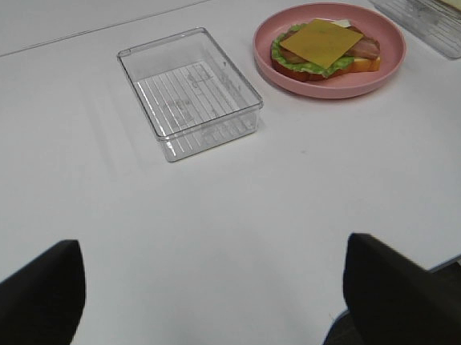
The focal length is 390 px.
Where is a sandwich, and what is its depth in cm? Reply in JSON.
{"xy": [317, 50], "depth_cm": 54.7}
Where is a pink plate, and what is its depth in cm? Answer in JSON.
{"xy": [351, 85], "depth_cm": 53.9}
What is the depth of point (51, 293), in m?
0.098
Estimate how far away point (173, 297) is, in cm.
36.8
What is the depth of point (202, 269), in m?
0.385
